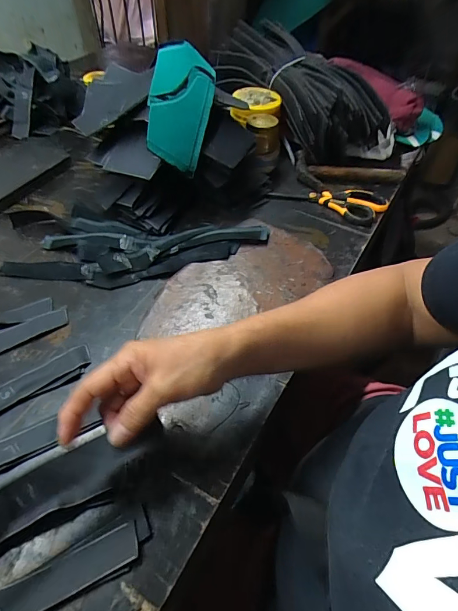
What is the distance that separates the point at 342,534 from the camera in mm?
250

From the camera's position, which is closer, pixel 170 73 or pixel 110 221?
pixel 170 73

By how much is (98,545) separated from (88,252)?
354mm

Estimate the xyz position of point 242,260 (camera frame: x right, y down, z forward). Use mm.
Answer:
(18, -61, 493)

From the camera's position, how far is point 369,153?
0.692 m

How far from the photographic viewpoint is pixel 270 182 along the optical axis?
0.639 meters

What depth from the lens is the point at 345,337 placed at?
1.114 ft

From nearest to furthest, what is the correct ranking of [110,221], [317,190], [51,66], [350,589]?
[350,589] < [110,221] < [317,190] < [51,66]

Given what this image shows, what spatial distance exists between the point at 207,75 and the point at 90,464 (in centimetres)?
50.8

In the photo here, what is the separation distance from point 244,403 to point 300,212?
1.157 ft

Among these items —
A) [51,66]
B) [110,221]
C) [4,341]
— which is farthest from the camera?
[51,66]

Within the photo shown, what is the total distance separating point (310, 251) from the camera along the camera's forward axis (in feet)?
1.676

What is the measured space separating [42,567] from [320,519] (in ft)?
0.712

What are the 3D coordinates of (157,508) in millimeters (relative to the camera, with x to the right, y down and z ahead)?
(-61, 173, 315)

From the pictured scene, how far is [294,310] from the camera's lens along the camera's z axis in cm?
33.5

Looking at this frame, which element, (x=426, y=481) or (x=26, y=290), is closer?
(x=426, y=481)

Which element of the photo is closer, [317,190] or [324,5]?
[317,190]

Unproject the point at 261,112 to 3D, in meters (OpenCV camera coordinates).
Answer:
(0.057, -0.333, 0.637)

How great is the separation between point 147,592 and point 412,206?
194.8 cm

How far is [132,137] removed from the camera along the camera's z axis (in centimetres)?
52.2

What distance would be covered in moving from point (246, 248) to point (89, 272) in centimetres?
21.4

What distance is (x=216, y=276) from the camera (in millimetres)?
475

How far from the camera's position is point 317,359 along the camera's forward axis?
342 mm
